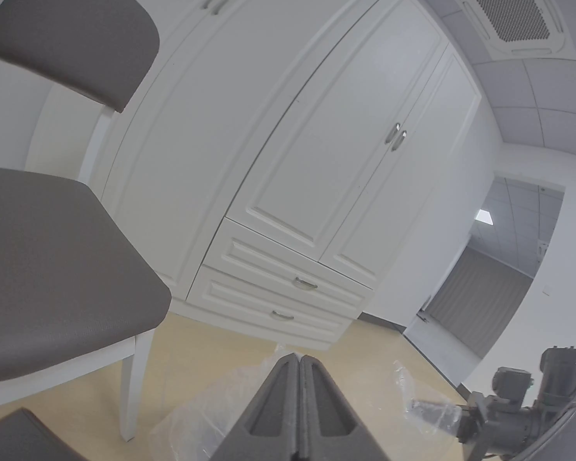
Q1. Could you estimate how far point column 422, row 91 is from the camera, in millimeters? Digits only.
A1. 681

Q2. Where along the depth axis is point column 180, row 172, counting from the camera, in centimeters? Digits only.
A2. 56.4

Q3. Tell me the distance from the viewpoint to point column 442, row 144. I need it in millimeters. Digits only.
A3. 787

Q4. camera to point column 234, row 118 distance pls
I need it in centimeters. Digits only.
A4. 56.2

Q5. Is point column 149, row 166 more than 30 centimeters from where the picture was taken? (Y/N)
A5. Y

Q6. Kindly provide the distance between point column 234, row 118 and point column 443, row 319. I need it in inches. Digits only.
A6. 274.4

